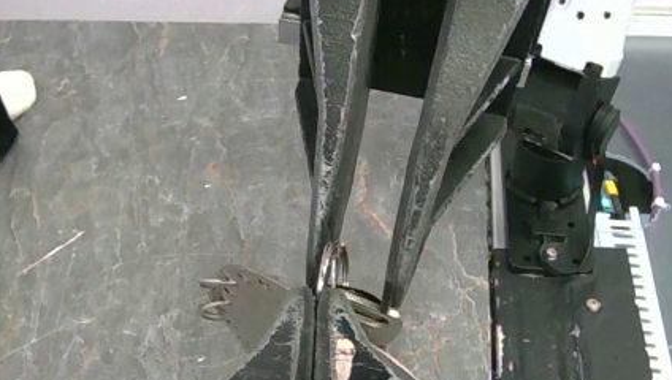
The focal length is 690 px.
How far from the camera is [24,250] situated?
61.8cm

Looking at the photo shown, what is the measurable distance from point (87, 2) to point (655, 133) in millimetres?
713

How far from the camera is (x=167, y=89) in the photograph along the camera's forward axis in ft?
2.54

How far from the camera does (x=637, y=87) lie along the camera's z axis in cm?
73.2

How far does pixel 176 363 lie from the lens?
0.53 metres

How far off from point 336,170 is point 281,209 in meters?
0.48

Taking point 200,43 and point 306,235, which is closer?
point 306,235

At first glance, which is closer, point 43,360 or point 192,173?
point 43,360

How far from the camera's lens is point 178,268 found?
596 mm

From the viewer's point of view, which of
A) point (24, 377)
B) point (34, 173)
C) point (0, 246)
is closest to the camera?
point (24, 377)

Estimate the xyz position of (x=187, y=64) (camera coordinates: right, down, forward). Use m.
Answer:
(-0.174, -0.147, 0.804)

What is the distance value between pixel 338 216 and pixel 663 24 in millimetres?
773

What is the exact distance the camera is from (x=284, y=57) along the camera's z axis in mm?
805

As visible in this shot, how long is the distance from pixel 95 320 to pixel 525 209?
38.1 centimetres

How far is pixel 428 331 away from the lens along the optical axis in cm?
54.0

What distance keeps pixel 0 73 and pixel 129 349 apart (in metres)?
0.41

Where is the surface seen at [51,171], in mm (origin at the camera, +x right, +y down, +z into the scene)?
(-290, -18, 690)

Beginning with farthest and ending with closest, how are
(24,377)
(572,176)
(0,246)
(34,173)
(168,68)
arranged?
1. (168,68)
2. (34,173)
3. (0,246)
4. (572,176)
5. (24,377)

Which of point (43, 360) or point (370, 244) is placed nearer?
point (43, 360)

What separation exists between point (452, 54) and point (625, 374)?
1.411 ft

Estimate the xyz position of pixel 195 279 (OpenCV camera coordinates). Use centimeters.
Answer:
(-12.2, 7.8, 58.8)

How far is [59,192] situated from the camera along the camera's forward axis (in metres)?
0.67

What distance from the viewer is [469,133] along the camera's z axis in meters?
0.19
